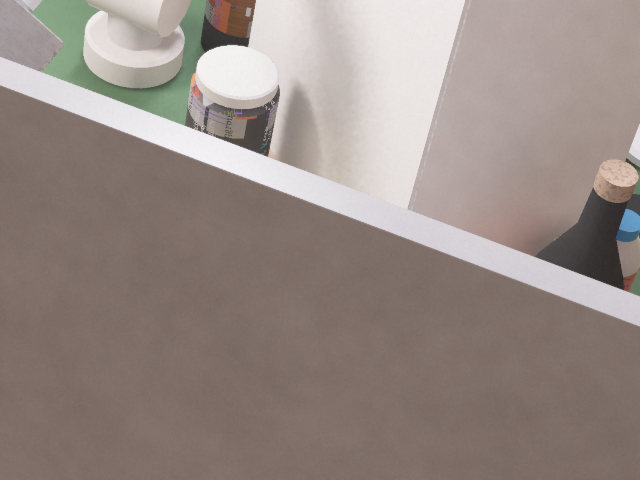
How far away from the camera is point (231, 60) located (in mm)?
1547

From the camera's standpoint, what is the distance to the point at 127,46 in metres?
1.697

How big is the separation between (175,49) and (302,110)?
7.69 inches

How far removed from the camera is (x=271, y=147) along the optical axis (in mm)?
1678

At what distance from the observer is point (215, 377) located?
3.142ft

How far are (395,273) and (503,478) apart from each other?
148 millimetres

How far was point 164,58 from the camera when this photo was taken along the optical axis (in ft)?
5.576

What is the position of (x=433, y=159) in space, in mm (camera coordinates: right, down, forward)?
(91, -65, 1356)

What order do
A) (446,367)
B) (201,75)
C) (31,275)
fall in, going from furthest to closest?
1. (201,75)
2. (31,275)
3. (446,367)

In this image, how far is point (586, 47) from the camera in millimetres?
1324

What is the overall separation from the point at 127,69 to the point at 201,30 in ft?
0.446

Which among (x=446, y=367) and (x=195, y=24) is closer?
(x=446, y=367)

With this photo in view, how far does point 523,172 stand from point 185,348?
53.3 cm

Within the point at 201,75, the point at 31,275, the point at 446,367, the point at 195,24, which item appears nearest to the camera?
the point at 446,367

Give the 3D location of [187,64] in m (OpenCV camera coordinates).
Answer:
(-0.137, -0.182, 1.753)

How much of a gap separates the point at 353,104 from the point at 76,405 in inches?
20.79

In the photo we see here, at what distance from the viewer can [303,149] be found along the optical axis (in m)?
1.596

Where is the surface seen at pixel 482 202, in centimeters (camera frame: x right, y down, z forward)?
(13.6, -3.1, 141.9)

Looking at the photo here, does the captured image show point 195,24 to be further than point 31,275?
Yes

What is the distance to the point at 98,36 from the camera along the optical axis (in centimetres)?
170.6

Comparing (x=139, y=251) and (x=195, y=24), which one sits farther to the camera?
(x=195, y=24)

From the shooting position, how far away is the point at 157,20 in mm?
1643

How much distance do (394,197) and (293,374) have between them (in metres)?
0.500
